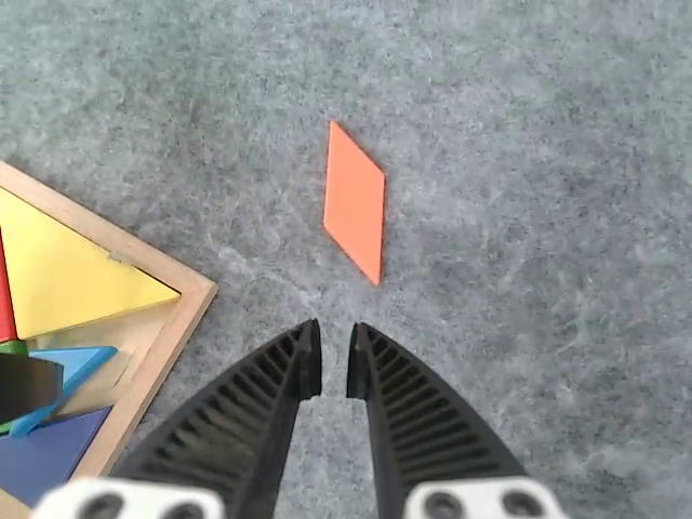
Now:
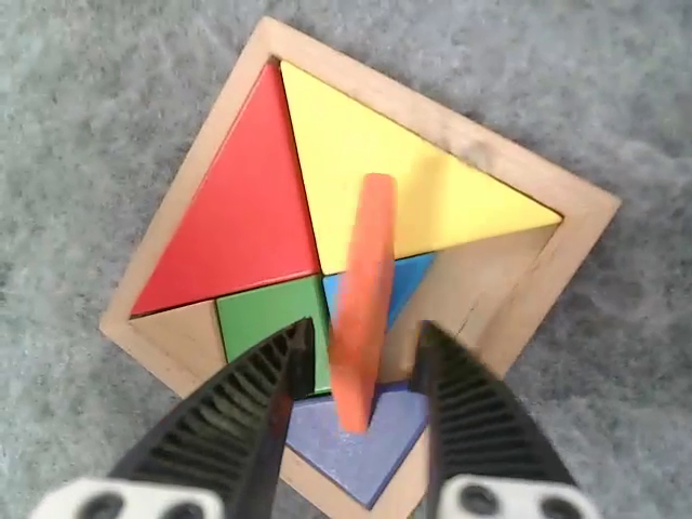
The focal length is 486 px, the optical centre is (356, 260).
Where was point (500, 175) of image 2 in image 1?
[142, 267]
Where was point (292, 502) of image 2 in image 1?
out of view
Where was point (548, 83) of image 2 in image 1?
[182, 209]
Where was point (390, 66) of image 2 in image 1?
[81, 191]
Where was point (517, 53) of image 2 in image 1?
[164, 189]
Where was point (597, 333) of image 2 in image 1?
[209, 370]
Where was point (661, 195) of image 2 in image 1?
[244, 280]
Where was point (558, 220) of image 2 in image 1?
[177, 295]
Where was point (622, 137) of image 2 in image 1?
[224, 244]
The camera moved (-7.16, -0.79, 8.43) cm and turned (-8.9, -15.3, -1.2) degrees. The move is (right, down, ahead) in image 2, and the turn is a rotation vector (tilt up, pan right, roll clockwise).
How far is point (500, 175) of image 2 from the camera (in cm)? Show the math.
In image 1: (142, 267)
Lens distortion: small
Corrected for the turn = (142, 267) rotated by (8.9, 15.3, 1.2) degrees = (283, 190)
Parallax in x = 283 - 500 = -217 px
Pixels from centre = 283 - 356 = -73 px
Depth = (focal length * move right - pixels from centre * move ahead) / parallax = (486 * (-7.16) - (-73) * 8.43) / (-217) = (-3479.76 - (-615.39)) / (-217) = -2864.37 / (-217) = 13.2 cm
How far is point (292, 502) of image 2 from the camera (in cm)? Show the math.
In image 1: out of view, so can't triangulate
Depth ≈ 16.1 cm
